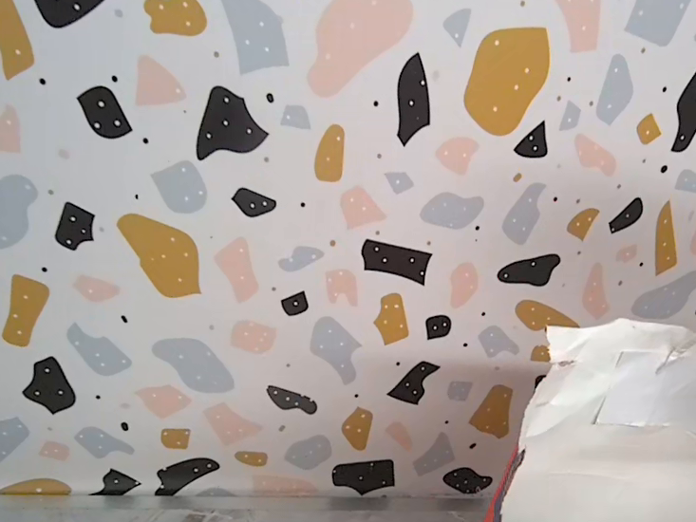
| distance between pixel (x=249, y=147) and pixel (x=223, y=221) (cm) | 4.7 |
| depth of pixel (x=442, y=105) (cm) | 43.4 |
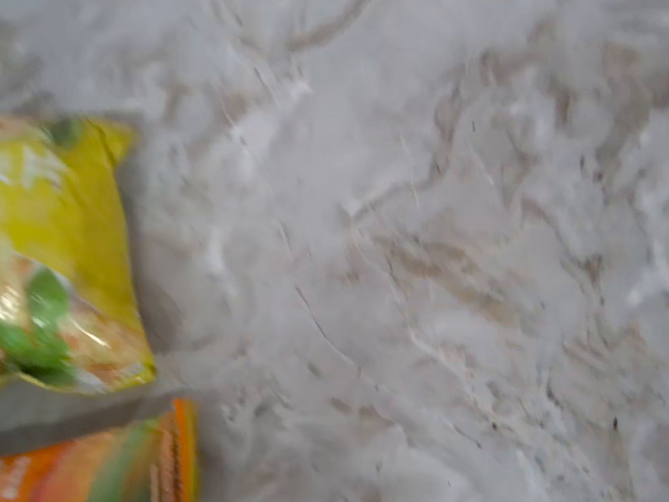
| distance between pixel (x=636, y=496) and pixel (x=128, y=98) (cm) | 29.6 |
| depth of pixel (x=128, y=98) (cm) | 26.5 |
